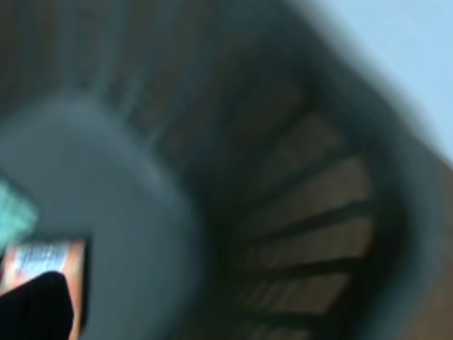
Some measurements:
What's the straight-line gap from fingertip to the orange packet at (32,258)? Measure in cm. Leave out the unit. 31.5
